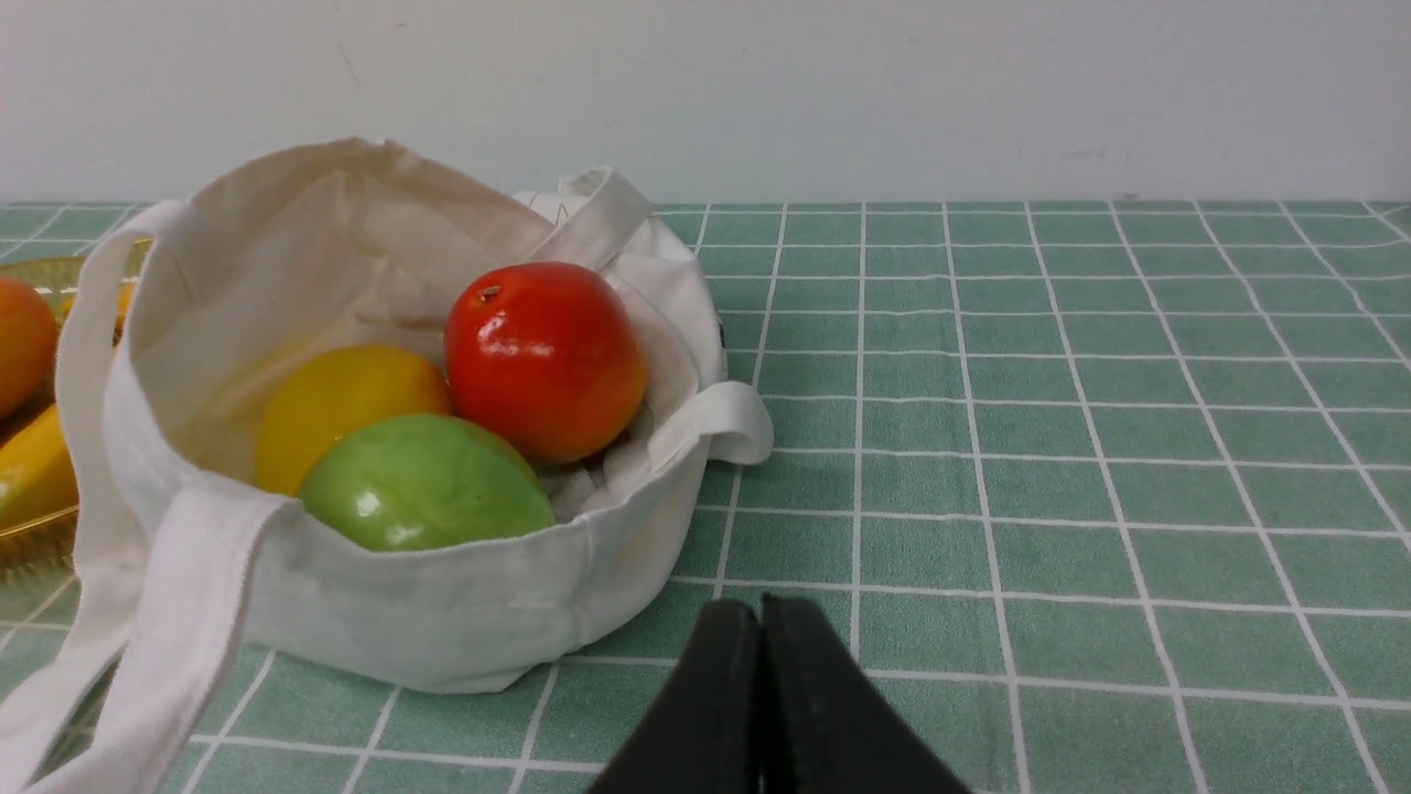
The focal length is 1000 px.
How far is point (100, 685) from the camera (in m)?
0.324
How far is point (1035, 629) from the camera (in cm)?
33.3
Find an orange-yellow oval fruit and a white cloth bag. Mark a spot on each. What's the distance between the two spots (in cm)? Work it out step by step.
Orange-yellow oval fruit: at (27, 318), depth ≈ 45.1 cm
White cloth bag: at (321, 255), depth ≈ 38.9 cm
Gap in the image plane ≈ 15.8 cm
Depth gap = 45.1 − 38.9 = 6.2 cm
Total distance = √(gap in the image plane² + depth gap²) = √(15.8² + 6.2²) = 17.0 cm
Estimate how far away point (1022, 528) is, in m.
0.375
